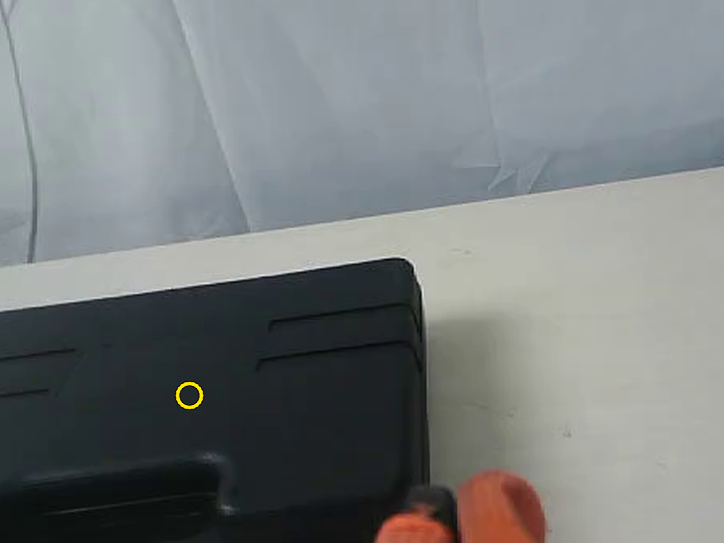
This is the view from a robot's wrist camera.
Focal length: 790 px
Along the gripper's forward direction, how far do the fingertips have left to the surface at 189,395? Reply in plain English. The approach depth from the fingertips to the surface at 189,395 is about 25.8 centimetres.
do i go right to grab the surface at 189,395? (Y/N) N
